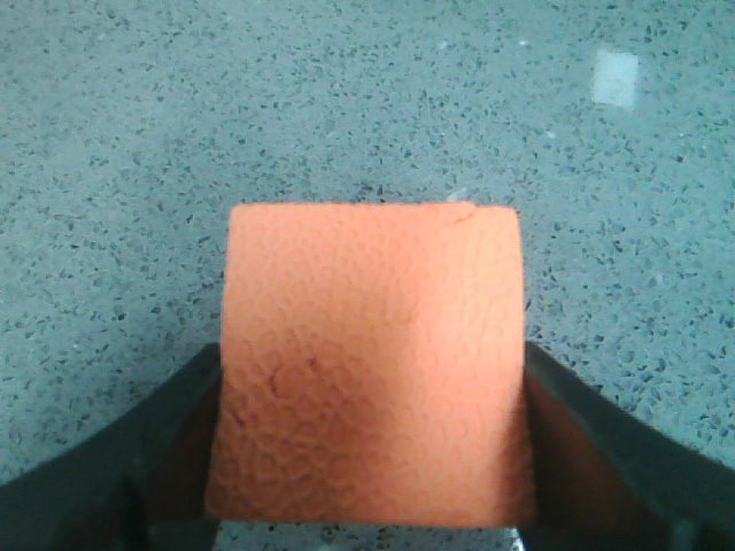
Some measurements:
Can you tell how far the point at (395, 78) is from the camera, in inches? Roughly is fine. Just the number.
8
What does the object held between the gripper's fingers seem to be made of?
It seems to be made of foam or a similar soft material with a dimpled surface.
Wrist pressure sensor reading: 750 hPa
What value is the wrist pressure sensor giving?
750 hPa
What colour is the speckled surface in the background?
Blue-grey with dark specks
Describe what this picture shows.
A close-up view of an orange block with a dimpled face between two dark gripper fingers, above a speckled blue-grey surface.
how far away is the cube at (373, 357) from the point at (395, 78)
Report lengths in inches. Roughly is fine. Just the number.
5
